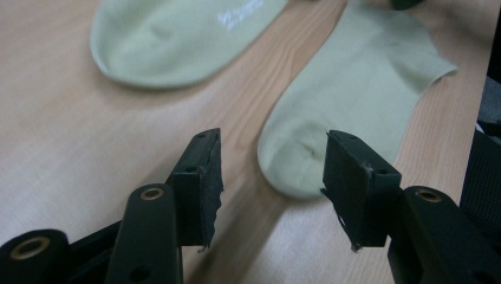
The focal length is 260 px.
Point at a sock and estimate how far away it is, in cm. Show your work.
Location: (353, 92)
Endpoints: (301, 72), (399, 142)
Size in the image = sqrt((399 - 301)^2 + (142 - 72)^2) = 120 px
Physical size ≈ 7.5 cm
Depth = focal length * physical size / size in the image = 260 * 7.5 / 120 = 16.2 cm
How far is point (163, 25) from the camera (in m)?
0.149
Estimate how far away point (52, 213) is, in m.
0.099
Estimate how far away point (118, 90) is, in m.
0.126
